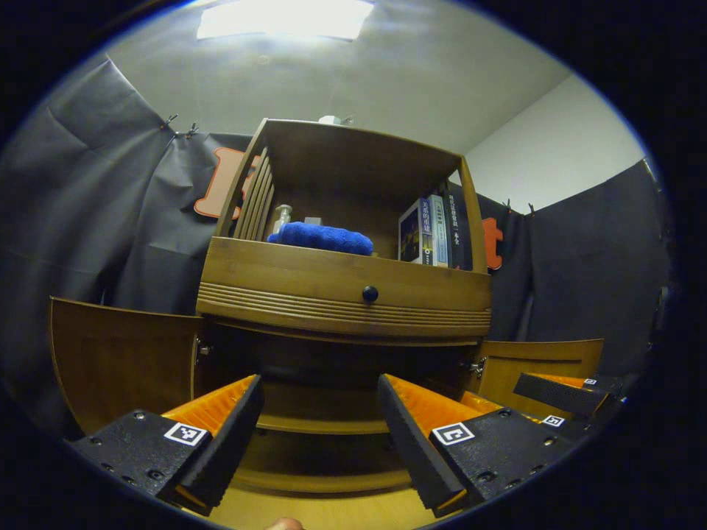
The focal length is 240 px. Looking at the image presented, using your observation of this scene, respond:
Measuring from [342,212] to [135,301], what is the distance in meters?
0.761

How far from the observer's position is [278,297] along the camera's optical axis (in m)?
0.331

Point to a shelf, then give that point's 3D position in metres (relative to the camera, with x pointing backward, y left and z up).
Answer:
(322, 413), at (-0.416, 0.054, -0.366)

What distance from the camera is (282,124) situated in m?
0.526

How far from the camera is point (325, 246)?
1.346 feet

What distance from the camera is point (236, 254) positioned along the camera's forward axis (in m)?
0.335

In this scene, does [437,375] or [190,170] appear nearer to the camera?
[437,375]

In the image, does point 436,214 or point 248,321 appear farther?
point 436,214

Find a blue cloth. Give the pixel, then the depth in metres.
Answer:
[322, 238], 0.410 metres

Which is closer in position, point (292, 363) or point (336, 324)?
point (336, 324)

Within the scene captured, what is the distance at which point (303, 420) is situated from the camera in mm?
357

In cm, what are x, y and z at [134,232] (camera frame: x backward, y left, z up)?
(-47.7, 65.4, 11.5)

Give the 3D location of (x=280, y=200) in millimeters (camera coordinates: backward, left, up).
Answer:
(-800, 262, 269)

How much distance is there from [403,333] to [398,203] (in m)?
0.645

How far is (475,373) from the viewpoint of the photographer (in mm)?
364

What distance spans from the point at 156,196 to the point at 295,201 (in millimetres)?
520

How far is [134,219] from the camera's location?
0.478 metres

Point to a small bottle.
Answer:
(282, 218)

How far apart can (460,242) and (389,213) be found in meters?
0.372

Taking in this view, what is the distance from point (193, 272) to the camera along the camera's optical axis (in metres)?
0.599

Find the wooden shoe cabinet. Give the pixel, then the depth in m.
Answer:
(344, 291), 0.353 m
